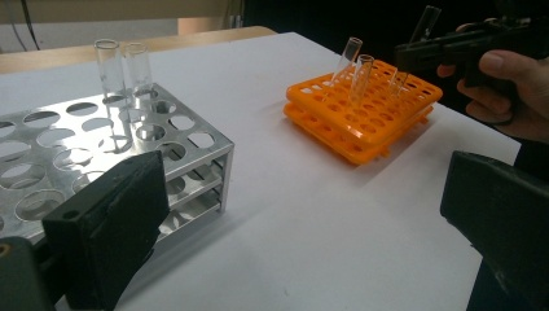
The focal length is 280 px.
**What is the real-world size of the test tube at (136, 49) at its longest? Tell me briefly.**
My estimate is 1.4 inches.

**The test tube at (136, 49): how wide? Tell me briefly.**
About 0.6 inches across.

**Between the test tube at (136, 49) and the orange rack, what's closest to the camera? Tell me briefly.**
The closer one is the test tube.

